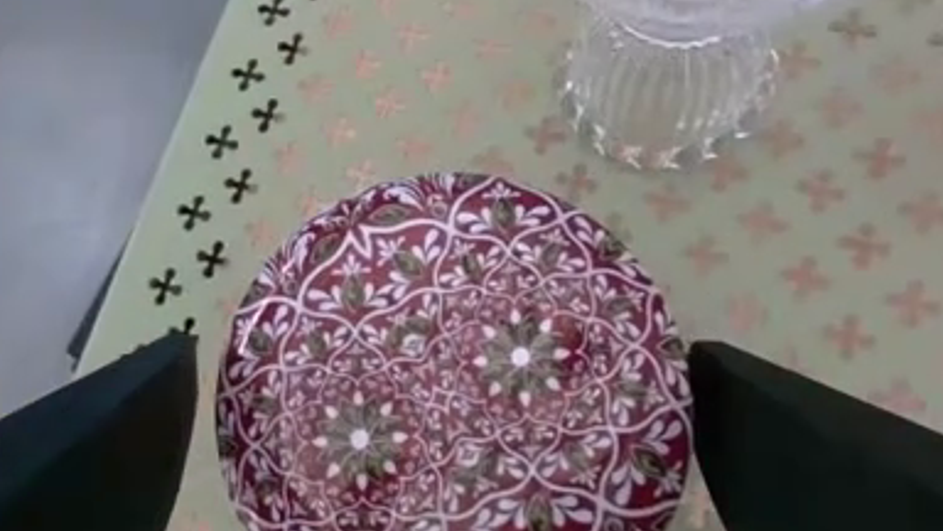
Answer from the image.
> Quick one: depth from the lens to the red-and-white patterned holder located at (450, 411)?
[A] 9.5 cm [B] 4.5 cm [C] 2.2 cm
A
